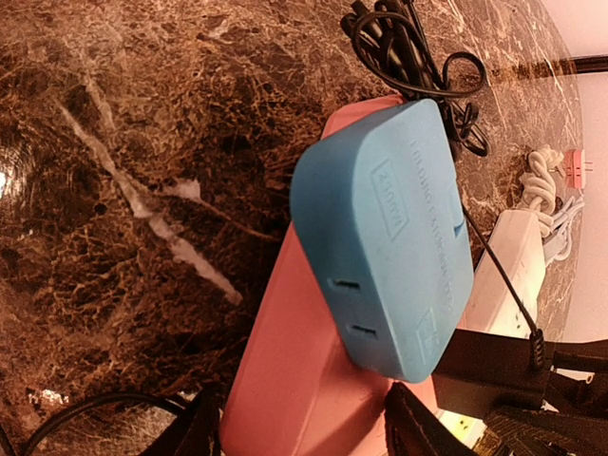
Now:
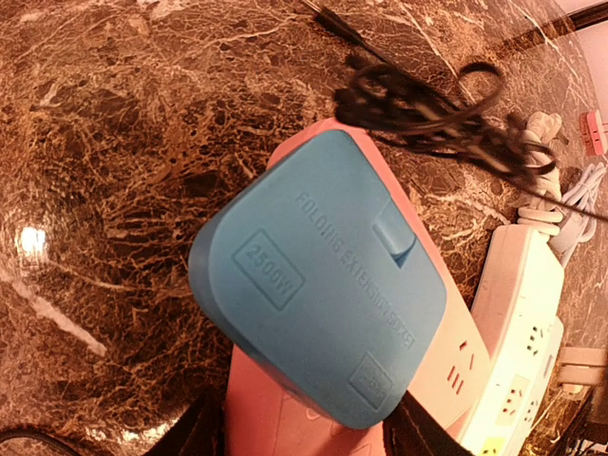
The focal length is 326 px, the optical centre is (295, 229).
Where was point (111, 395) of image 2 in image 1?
[234, 346]
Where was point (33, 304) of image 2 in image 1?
[172, 246]
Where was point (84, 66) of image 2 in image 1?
[256, 13]
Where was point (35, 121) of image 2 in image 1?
[203, 51]
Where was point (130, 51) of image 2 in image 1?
[299, 17]
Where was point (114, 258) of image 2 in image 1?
[268, 208]
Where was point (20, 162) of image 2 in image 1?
[181, 89]
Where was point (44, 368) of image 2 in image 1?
[168, 318]
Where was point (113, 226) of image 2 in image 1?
[272, 177]
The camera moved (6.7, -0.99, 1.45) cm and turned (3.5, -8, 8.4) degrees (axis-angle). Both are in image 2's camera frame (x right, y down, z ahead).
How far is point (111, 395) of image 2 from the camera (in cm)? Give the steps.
Same point in image 1: (234, 346)
Lens distortion: too large to triangulate
Depth ≈ 9.4 cm
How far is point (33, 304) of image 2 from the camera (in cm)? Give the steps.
Same point in image 1: (172, 246)
Lens distortion: too large to triangulate
Depth ≈ 8.4 cm
